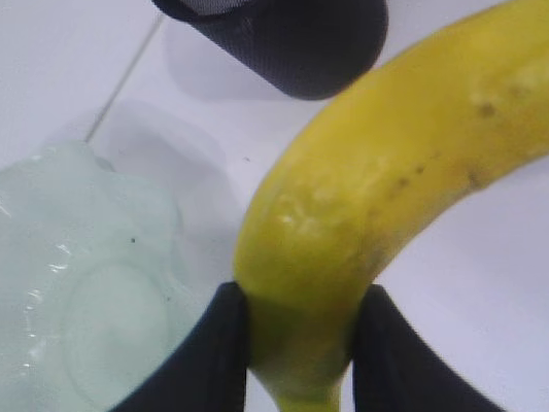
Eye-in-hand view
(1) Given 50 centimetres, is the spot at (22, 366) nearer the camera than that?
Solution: yep
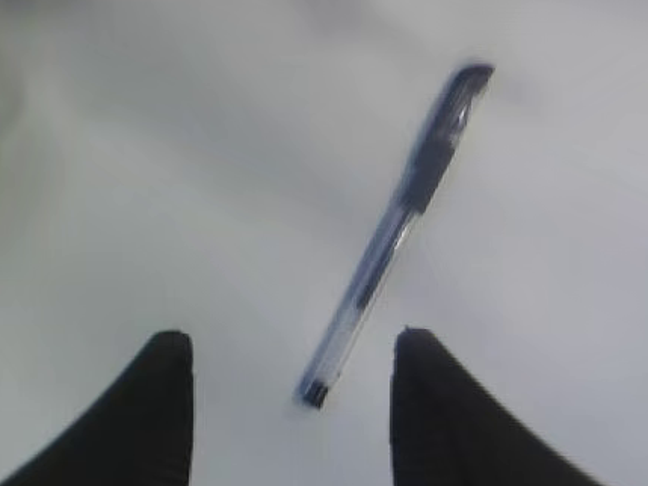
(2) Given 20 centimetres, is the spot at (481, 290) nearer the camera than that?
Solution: nope
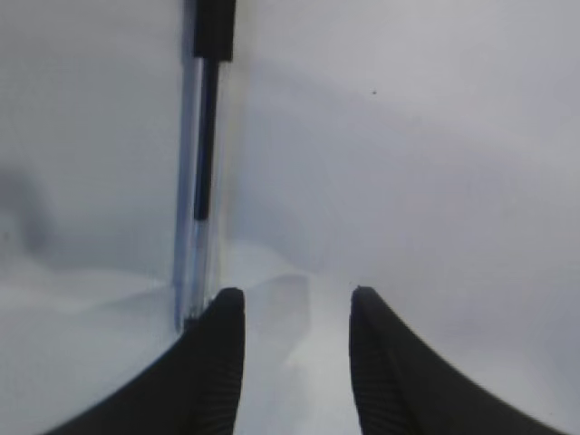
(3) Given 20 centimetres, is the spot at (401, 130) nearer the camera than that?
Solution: yep
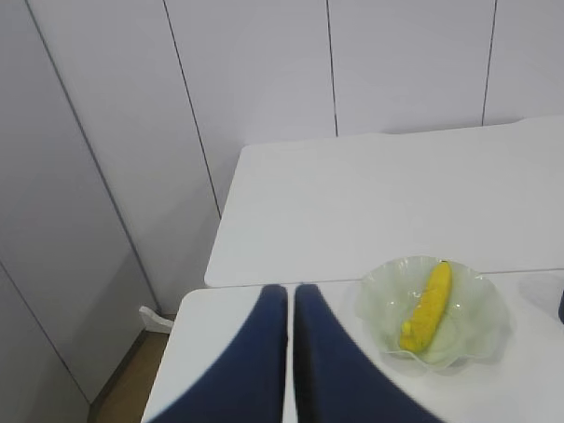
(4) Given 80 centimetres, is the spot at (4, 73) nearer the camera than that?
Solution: nope
